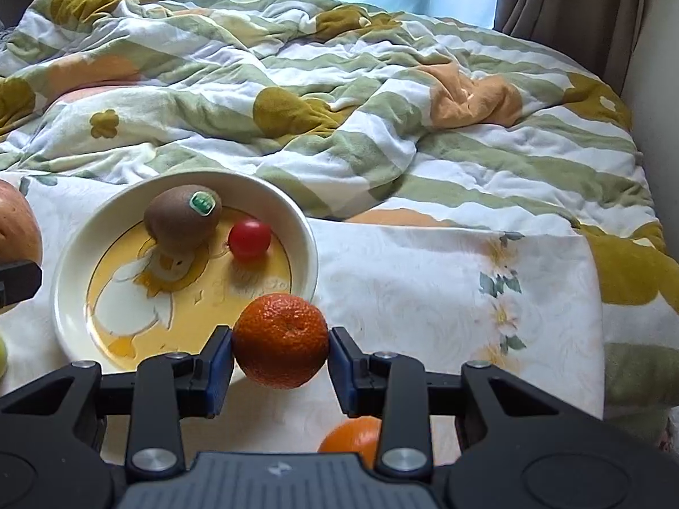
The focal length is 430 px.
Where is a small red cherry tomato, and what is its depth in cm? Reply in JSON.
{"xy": [250, 239], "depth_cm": 30.7}
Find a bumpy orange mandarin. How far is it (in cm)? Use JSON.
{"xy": [281, 339], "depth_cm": 12.5}
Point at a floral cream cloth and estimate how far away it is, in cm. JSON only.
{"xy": [415, 285], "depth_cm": 30.2}
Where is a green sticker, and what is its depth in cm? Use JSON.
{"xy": [203, 203], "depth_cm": 31.3}
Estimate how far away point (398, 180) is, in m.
0.636
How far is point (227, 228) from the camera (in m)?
0.342
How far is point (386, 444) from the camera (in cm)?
6.2
